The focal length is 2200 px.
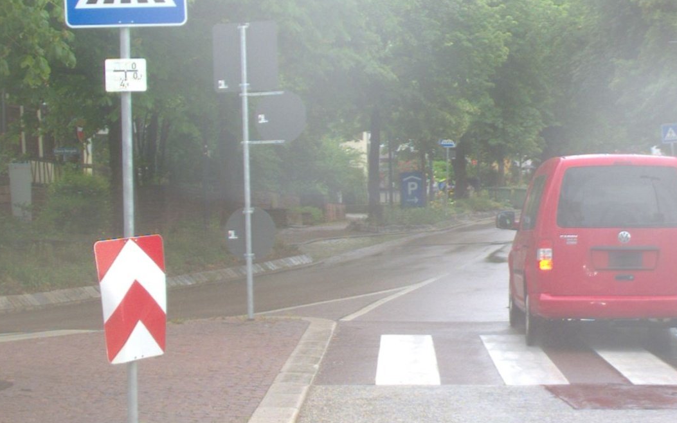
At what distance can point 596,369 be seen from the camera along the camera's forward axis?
64.0 feet

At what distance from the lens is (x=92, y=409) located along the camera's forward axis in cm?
1532

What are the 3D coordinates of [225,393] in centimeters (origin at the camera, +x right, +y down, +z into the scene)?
(-83, 135, 1641)

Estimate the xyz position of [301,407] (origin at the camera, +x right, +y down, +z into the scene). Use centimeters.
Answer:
(-25, 134, 1521)

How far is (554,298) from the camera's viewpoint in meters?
20.2

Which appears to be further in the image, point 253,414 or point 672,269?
point 672,269

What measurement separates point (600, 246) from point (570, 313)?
0.66m

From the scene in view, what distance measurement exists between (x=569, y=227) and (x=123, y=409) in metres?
5.99

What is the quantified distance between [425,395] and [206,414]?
9.95ft

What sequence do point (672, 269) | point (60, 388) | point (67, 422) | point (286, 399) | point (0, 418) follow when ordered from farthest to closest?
point (672, 269)
point (60, 388)
point (286, 399)
point (0, 418)
point (67, 422)

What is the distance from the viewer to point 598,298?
19.9m

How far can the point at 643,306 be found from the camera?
19.8m

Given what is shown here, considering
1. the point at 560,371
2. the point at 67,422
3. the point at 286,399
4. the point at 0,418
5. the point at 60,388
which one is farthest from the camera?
the point at 560,371

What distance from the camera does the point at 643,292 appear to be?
19831 millimetres

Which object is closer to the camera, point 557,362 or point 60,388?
point 60,388

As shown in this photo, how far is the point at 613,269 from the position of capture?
1988 centimetres

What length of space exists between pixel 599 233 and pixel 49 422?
7746mm

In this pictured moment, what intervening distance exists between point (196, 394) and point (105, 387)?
2.58 ft

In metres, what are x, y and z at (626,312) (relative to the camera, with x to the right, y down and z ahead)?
(2.60, 0.90, 19.80)

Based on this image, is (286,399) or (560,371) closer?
(286,399)

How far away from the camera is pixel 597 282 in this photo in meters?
19.9

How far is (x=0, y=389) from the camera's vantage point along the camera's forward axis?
1664cm

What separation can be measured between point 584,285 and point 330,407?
4.90 meters
